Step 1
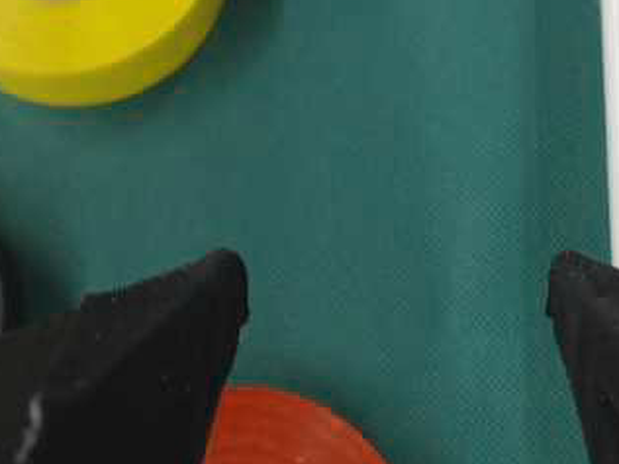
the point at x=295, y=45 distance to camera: 31.6 cm.
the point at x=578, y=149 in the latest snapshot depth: 30.2 cm.
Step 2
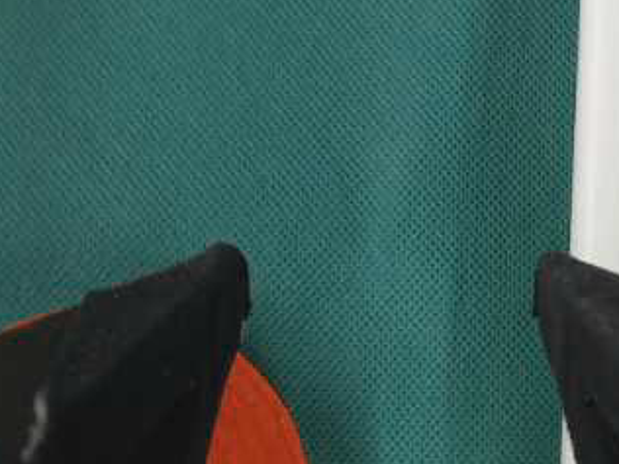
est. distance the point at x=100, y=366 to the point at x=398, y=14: 16.8 cm.
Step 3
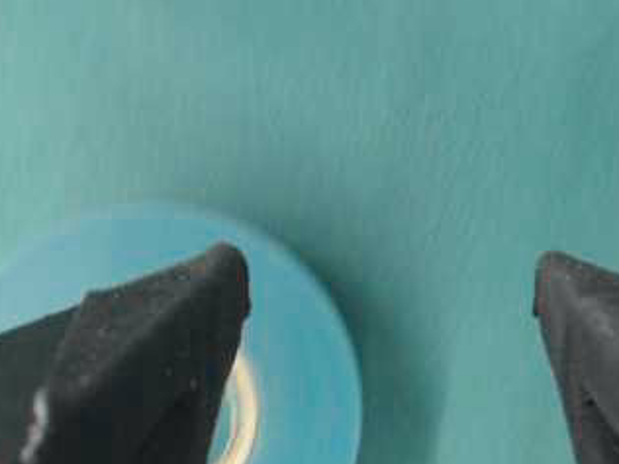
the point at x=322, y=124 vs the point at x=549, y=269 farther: The point at x=322, y=124.
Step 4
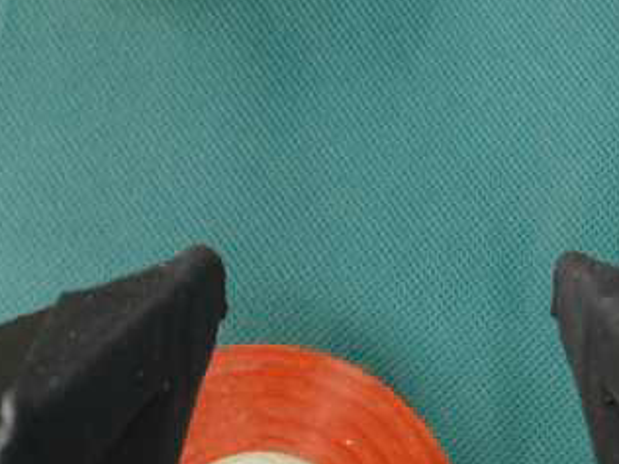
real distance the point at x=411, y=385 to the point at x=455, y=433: 1.3 cm.
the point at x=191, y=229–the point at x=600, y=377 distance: 12.8 cm.
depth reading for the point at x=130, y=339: 12.0 cm.
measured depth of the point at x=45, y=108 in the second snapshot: 25.4 cm.
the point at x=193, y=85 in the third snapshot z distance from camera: 24.0 cm.
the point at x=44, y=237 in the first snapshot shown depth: 30.4 cm.
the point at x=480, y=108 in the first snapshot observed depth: 30.7 cm.
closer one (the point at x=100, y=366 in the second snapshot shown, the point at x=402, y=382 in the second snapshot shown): The point at x=100, y=366 in the second snapshot shown.
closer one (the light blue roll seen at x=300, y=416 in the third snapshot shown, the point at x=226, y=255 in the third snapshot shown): The point at x=226, y=255 in the third snapshot shown.
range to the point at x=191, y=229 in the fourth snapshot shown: 25.2 cm.
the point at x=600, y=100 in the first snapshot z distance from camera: 30.6 cm.
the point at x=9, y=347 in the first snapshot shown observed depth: 11.1 cm.
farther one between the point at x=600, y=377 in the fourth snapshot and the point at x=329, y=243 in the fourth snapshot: The point at x=329, y=243 in the fourth snapshot.
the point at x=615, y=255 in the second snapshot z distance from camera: 21.4 cm.
